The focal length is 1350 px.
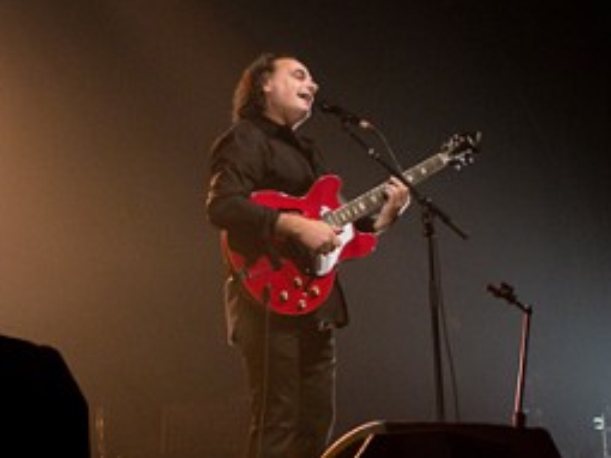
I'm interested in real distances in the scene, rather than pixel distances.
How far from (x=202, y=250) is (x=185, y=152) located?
2.58 feet

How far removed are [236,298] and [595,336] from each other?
4.70 m

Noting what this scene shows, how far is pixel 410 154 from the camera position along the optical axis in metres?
10.5

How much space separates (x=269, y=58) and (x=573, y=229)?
4466 millimetres

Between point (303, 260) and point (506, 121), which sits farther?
point (506, 121)

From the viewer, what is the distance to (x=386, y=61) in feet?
34.6

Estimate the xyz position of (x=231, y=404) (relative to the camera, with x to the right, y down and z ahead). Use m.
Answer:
(-0.51, 1.20, 9.39)

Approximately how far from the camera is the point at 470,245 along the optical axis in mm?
10472

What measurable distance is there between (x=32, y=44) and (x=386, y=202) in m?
4.88

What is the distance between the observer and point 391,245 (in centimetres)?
1043

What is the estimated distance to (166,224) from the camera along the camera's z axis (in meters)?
10.6

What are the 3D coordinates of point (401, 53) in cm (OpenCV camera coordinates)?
(74, -135, 1057)

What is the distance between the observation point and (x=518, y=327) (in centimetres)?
1036

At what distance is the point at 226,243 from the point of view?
637 centimetres

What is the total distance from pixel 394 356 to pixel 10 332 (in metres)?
2.94

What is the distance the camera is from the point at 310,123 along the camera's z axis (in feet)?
34.4

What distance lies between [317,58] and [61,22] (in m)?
2.06

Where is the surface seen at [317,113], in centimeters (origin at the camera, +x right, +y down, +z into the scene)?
(9, -89, 1055)

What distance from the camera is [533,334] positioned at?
1028 centimetres
